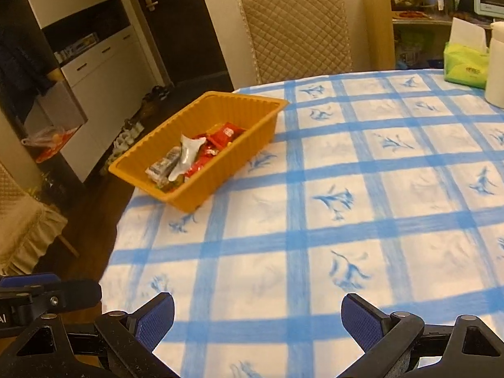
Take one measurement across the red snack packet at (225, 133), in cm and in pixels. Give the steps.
True size: about 5.7 cm
Edges: (213, 144), (236, 125)
Size in the image = sqrt((236 - 213)^2 + (144 - 125)^2) = 30 px
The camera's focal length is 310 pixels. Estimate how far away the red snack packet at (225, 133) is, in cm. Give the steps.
Depth = focal length * true size / size in the image = 310 * 5.7 / 30 = 58.9 cm
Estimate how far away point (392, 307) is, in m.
0.289
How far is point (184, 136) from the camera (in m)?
0.543
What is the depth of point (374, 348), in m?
0.071
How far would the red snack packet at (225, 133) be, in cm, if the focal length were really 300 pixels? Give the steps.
Depth = focal length * true size / size in the image = 300 * 5.7 / 30 = 57.0 cm
